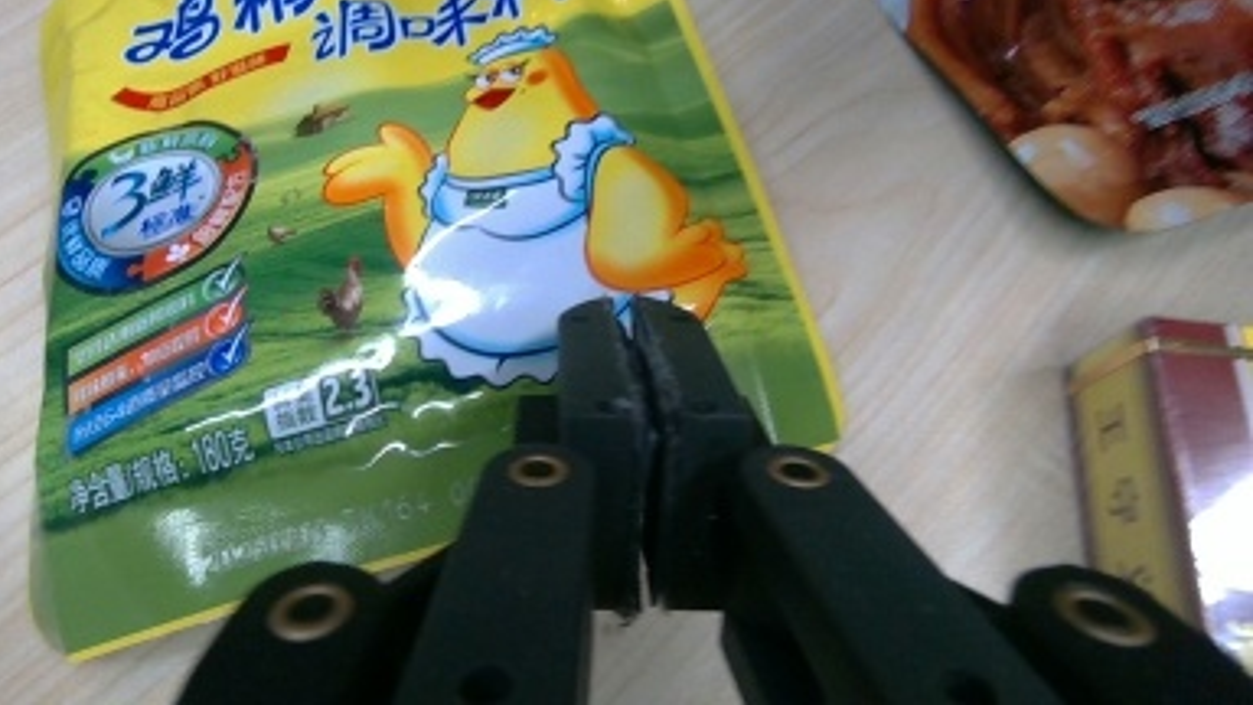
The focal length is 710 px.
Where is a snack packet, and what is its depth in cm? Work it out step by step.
Position in the image: (396, 138)
Endpoints: (52, 304), (725, 109)
Span in pixels = sqrt((725 - 52)**2 + (304 - 109)**2) = 701 px
Actual span ~ 13.3 cm
Distance from the camera = focal length * actual span / span in pixels = 710 * 13.3 / 701 = 13.5 cm
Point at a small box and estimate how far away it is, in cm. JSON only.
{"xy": [1163, 383], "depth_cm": 10.1}
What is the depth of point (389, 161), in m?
0.132
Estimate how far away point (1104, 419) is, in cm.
11.2
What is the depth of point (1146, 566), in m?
0.099
